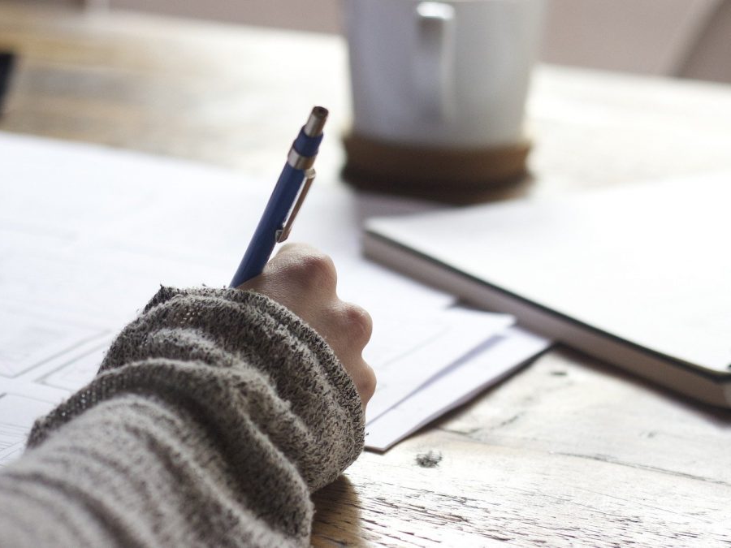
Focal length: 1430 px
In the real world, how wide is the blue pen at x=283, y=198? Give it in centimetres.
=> For the blue pen at x=283, y=198, the width is 1 centimetre.
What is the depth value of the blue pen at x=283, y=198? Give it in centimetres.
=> Along the camera's viewing axis, the blue pen at x=283, y=198 is 52 centimetres out.
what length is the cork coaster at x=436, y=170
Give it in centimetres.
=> The length of the cork coaster at x=436, y=170 is about 11 centimetres.
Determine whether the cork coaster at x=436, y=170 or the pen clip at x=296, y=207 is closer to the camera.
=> Of the two, the cork coaster at x=436, y=170 and the pen clip at x=296, y=207, the one nearest the camera is the pen clip.
